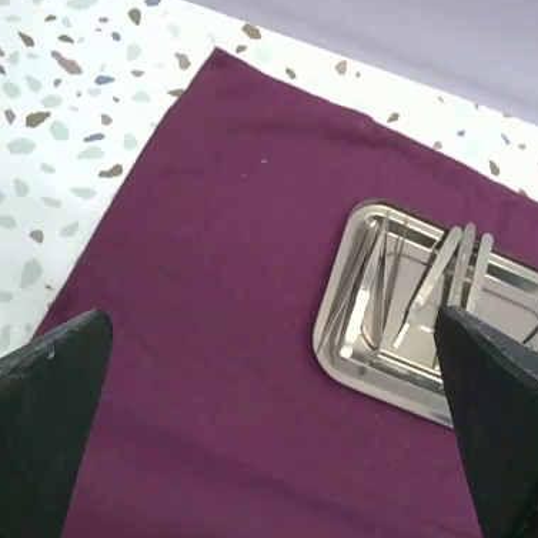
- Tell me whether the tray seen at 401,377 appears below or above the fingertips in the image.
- below
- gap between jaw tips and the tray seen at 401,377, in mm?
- 310 millimetres
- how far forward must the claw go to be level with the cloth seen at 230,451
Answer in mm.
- 57 millimetres
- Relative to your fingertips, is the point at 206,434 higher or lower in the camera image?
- lower
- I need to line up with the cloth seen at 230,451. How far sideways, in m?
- 0.042 metres to the left
